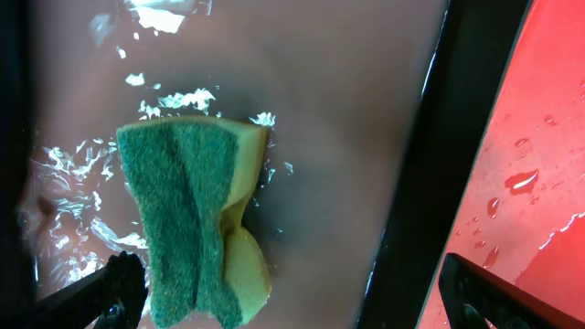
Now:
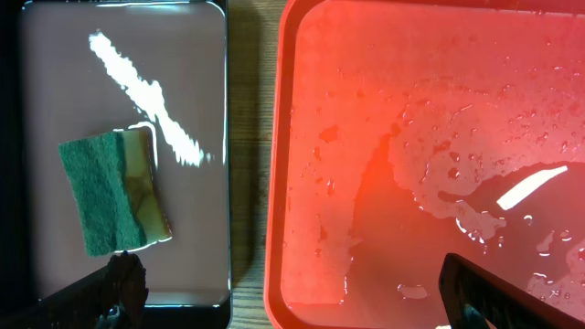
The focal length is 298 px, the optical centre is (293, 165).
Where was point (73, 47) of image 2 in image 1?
out of view
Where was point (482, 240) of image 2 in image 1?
out of view
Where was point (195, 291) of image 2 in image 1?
out of view
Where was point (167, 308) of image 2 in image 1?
out of view
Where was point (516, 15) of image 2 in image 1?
out of view
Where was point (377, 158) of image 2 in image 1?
[572, 232]
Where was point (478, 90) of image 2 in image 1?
out of view
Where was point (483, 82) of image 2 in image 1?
out of view
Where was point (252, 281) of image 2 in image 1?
out of view
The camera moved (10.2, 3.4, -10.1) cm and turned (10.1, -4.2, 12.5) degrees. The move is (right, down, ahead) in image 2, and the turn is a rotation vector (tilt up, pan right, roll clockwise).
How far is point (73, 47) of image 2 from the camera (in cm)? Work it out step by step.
Same point in image 1: out of view, so can't triangulate
Depth by eye ~ 23.6 cm
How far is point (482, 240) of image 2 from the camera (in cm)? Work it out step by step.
Same point in image 1: out of view, so can't triangulate
Depth by eye ~ 24.9 cm
